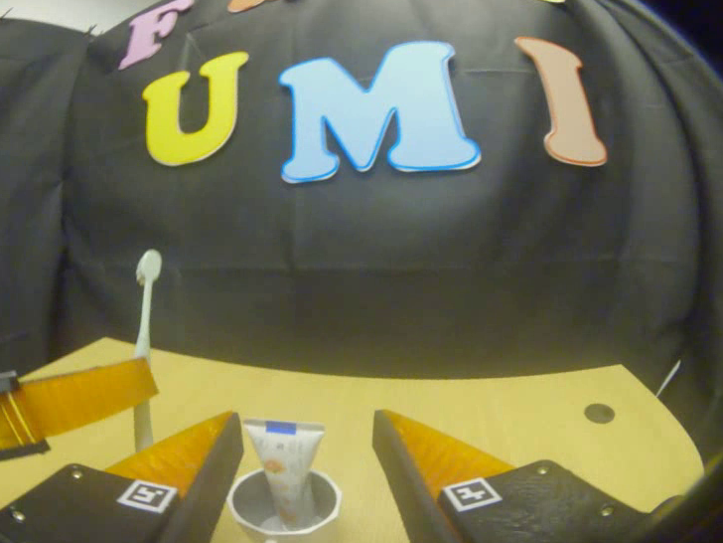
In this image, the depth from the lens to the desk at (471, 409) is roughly 35 cm.
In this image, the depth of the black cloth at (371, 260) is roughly 50 cm.
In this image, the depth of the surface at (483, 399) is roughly 37 cm.
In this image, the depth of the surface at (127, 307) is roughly 62 cm.
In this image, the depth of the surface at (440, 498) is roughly 7 cm.
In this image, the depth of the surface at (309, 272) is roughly 52 cm.
